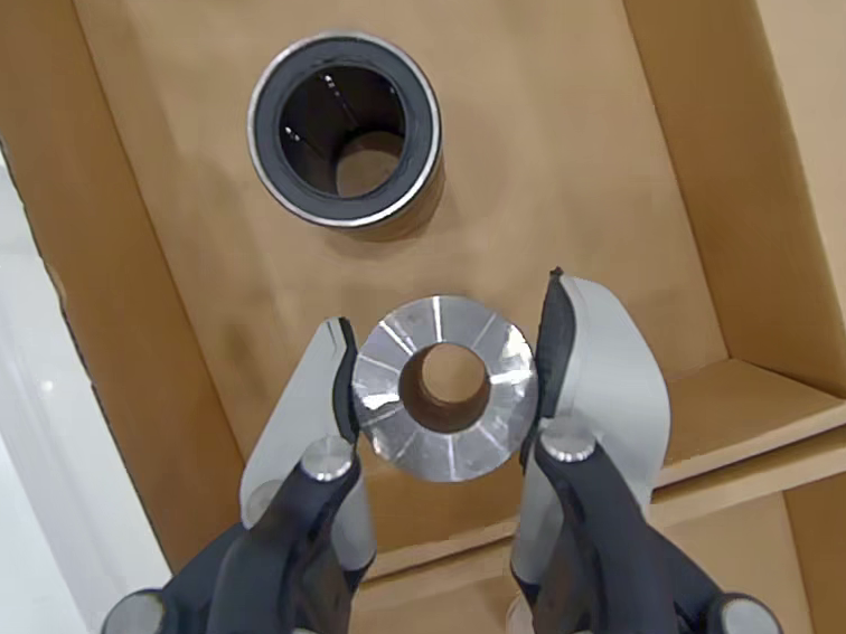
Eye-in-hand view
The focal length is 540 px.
How about the dark cylindrical sleeve, does it exceed 0.035m across? (yes/no)
yes
